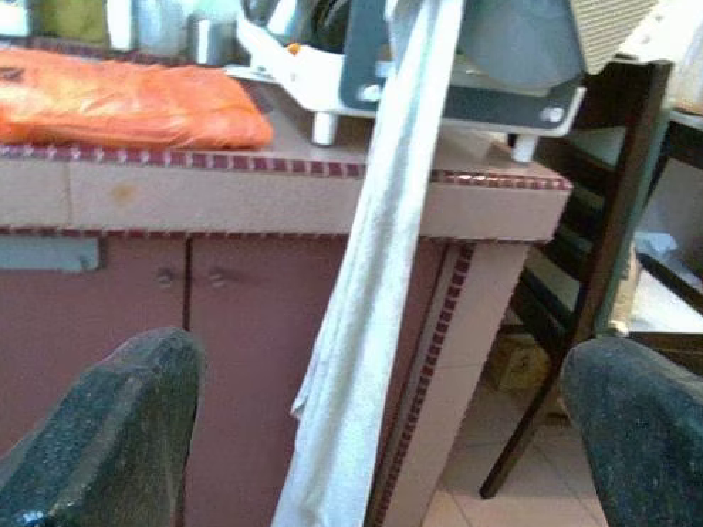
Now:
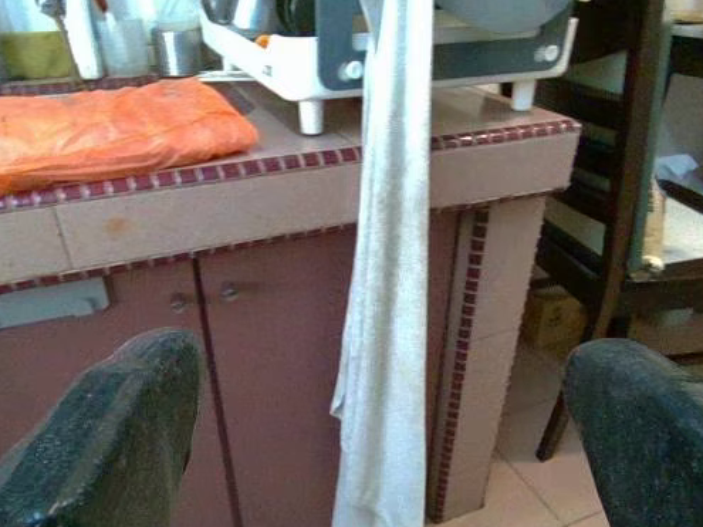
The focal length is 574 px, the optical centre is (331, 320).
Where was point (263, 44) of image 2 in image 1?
[293, 52]
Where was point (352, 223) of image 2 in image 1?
[345, 235]
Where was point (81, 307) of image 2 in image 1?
[71, 264]
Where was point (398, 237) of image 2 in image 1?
[385, 256]
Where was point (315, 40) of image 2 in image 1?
[342, 58]
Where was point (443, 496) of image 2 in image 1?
[383, 514]
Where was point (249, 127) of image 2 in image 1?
[265, 125]
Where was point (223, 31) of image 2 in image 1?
[257, 32]
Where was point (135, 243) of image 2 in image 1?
[136, 213]
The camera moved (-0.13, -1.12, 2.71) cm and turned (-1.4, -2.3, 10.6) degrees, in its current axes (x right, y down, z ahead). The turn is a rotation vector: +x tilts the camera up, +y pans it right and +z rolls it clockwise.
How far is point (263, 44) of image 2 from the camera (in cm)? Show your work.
Match in image 1: (293, 52)
Lens distortion: small
With the camera's turn undone = (293, 52) rotated by (1.4, 2.3, -10.6) degrees = (265, 45)
Shift in x = 265 - 263 = 2 px, too small to triangulate
Depth ≈ 62.2 cm
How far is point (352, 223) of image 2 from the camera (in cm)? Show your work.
Match in image 1: (345, 235)
Lens distortion: small
With the camera's turn undone = (345, 235) rotated by (1.4, 2.3, -10.6) degrees = (351, 217)
Shift in y = 217 - 223 = -6 px, too small to triangulate
Depth ≈ 60.3 cm
